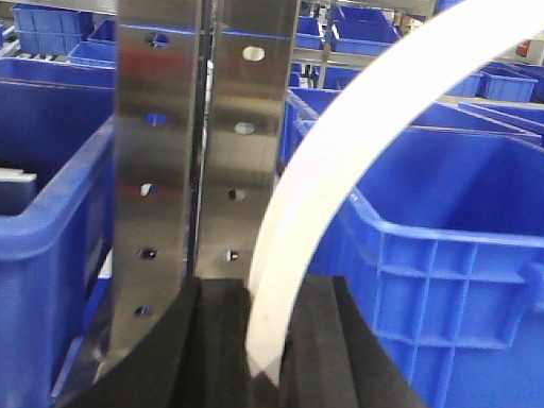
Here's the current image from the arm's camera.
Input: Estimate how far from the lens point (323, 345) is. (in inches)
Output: Approx. 3.4 inches
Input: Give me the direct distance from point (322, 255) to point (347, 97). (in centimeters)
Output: Approx. 31.0 centimeters
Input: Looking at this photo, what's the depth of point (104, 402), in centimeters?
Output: Approx. 7.3 centimeters
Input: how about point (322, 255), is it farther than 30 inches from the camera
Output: No
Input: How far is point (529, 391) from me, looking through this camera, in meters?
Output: Approx. 0.378 meters
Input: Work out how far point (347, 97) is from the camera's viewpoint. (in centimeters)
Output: Approx. 9.5 centimeters
